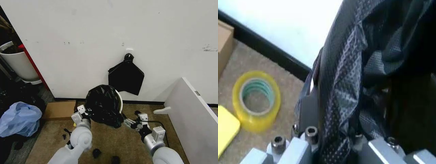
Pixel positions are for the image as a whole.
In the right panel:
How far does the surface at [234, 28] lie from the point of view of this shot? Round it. It's roughly 0.47 metres from the lens.
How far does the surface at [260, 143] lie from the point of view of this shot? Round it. Roughly 0.39 metres.
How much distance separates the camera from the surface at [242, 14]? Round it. Roughly 0.44 metres from the viewpoint.
